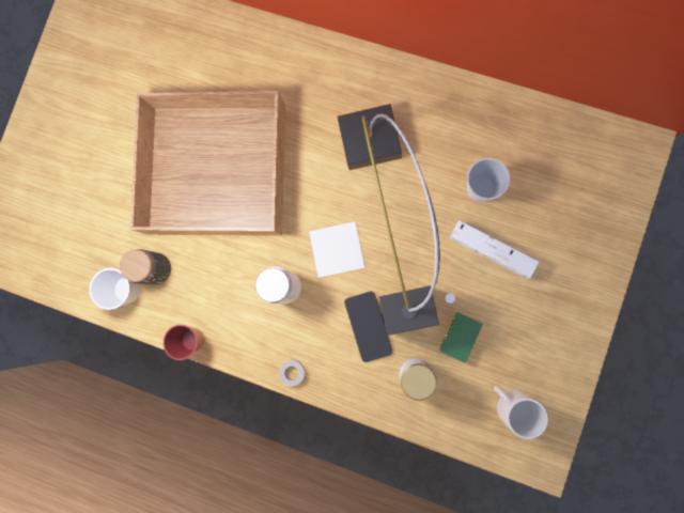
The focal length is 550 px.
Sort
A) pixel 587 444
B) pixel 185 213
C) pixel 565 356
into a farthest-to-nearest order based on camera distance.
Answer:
1. pixel 587 444
2. pixel 185 213
3. pixel 565 356

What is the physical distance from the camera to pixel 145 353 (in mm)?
1919

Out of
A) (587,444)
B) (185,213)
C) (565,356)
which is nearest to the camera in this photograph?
(565,356)

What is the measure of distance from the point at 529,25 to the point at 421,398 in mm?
732

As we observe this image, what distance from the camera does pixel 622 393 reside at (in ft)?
5.81

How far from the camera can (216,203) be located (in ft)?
4.16

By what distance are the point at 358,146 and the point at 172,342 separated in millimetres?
596

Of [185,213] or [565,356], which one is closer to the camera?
[565,356]

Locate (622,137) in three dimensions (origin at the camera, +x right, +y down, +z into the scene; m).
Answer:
(0.620, -0.263, 1.204)

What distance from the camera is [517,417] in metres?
1.17

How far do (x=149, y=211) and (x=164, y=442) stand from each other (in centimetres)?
67.4

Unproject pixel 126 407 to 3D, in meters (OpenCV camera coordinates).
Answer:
(-0.668, 0.469, 1.691)

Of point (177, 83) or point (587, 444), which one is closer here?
point (177, 83)

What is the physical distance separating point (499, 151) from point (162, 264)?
79.6 centimetres

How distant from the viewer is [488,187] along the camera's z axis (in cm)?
121.6

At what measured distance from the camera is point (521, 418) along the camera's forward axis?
117.0 centimetres

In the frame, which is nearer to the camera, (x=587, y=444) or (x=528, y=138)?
(x=528, y=138)

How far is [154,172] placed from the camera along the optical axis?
4.227 ft

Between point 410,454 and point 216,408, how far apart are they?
67.9cm

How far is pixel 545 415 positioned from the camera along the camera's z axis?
107.1 centimetres

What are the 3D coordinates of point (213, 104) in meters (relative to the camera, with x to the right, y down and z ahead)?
(-0.298, -0.352, 1.262)

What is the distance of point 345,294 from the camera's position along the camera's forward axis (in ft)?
4.03

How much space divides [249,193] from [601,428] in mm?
1363
